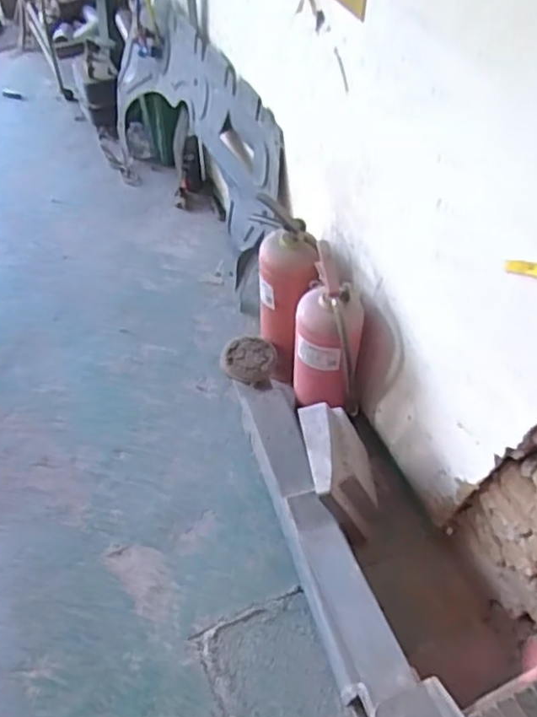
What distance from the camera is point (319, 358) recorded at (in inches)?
49.94

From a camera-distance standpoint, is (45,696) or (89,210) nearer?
(45,696)

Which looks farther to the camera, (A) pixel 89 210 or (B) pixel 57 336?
(A) pixel 89 210

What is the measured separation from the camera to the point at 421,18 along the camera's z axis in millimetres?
878

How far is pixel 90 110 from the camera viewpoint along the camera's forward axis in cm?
223.1

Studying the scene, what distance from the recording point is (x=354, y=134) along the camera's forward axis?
114.4cm

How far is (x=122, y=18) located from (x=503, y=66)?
1767 millimetres

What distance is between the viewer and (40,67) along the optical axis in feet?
8.195

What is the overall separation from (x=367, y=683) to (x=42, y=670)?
0.606m

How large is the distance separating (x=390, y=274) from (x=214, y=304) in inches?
27.08

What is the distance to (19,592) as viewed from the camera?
1265 mm

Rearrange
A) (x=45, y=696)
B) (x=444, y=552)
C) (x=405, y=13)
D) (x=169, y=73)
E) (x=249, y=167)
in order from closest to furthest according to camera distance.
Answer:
(x=405, y=13) → (x=45, y=696) → (x=444, y=552) → (x=249, y=167) → (x=169, y=73)

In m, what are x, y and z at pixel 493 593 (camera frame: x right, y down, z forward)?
(0.434, 0.454, 1.232)

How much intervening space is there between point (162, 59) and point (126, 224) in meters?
0.477

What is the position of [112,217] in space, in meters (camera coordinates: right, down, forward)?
(-0.493, -0.444, 2.030)

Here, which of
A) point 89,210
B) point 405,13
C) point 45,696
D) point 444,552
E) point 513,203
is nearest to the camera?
point 513,203

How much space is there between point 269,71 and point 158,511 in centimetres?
95.8

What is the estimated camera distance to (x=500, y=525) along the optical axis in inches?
44.05

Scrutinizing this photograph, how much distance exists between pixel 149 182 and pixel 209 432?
3.236 feet

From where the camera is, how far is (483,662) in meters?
1.195

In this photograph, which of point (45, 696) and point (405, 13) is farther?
point (45, 696)

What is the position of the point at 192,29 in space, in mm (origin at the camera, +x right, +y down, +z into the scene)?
(-195, -836, 1673)

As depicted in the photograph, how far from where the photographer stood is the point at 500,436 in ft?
3.279
